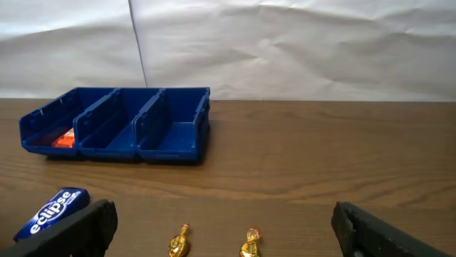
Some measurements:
how far ahead of the gripper tips is the blue mint pack at (x=70, y=200) along its axis
Answer in millimeters. No need to be exact. Answer: 142 millimetres forward.
how far away is the gold candy at (x=178, y=247) from the camera in this shot
Answer in millimeters. No need to be exact. Answer: Depth: 255 millimetres.
tell me up or down in the wrist image to point at the gold candy at (x=178, y=247) Answer: Nudge it down.
Say whether the arm needs to shift left or right to align with the blue mint pack at (x=70, y=200). Answer: Left, that's it.
what's the side-to-side gap from the fingers to the gold candy at (x=178, y=247)
Answer in millimeters. No need to be exact. Answer: I'd say 55 millimetres left.
